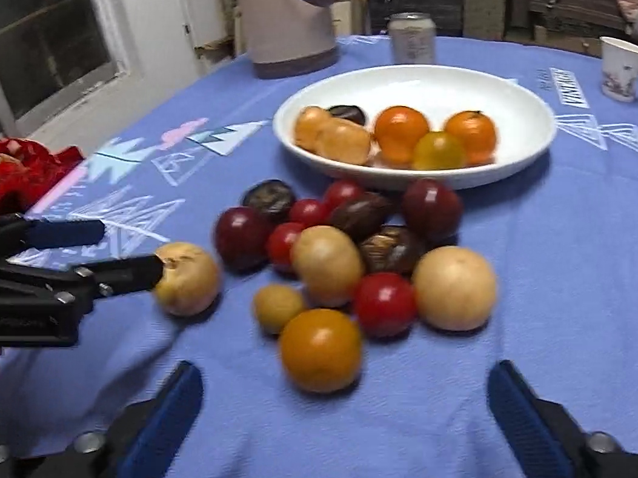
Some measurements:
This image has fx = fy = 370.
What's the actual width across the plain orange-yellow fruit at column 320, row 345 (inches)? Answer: 1.4 in
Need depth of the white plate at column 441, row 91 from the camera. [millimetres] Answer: 389 mm
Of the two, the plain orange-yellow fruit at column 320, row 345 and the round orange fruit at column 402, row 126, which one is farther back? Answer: the round orange fruit
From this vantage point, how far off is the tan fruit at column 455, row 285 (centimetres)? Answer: 17.2 cm
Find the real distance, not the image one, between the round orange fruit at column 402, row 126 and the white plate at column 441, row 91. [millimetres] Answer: 173 mm
